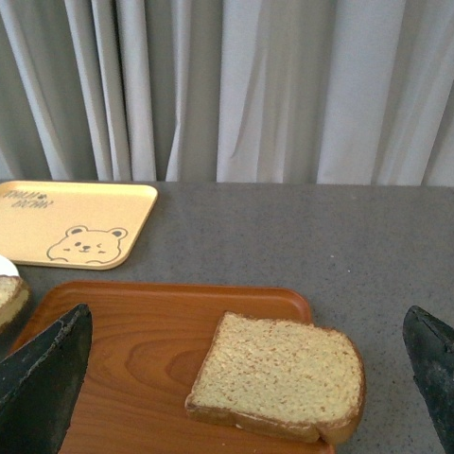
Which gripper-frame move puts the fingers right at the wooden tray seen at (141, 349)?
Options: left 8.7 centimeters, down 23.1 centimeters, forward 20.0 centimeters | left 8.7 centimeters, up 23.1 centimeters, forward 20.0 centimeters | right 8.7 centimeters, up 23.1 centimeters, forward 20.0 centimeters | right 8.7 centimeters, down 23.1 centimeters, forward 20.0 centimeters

left 8.7 centimeters, down 23.1 centimeters, forward 20.0 centimeters

